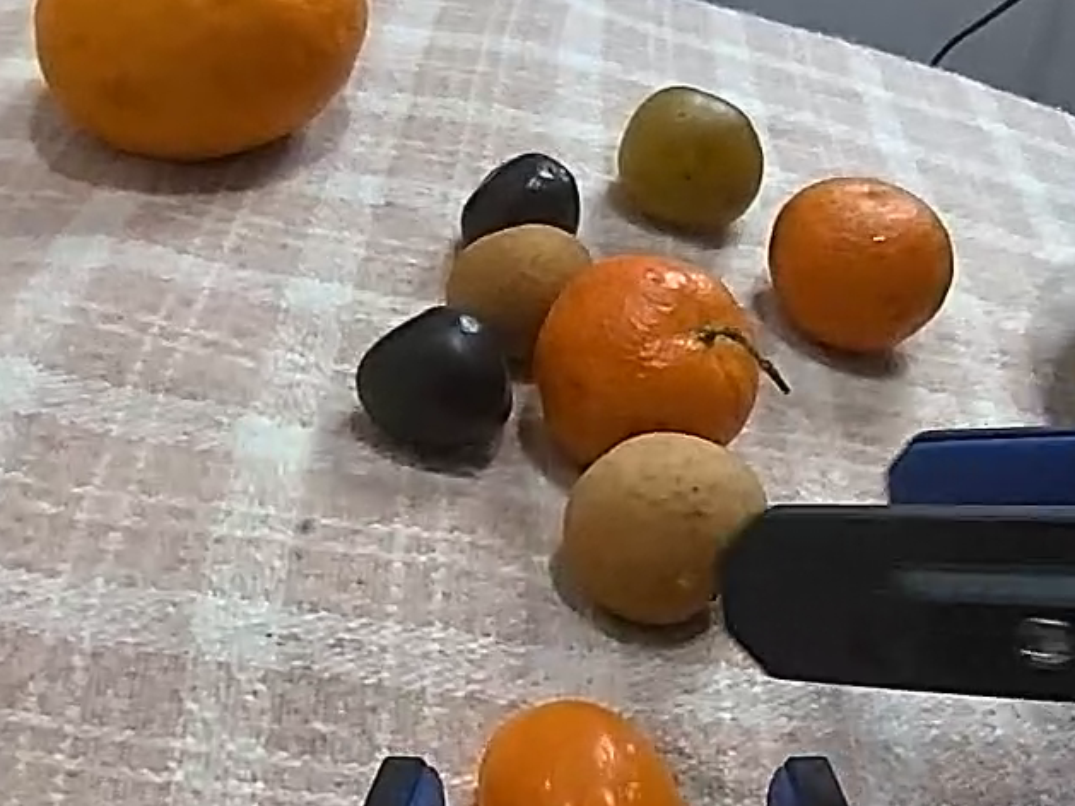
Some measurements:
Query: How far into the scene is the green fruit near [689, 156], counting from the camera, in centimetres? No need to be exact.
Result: 22 centimetres
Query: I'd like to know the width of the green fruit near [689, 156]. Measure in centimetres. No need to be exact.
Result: 3 centimetres
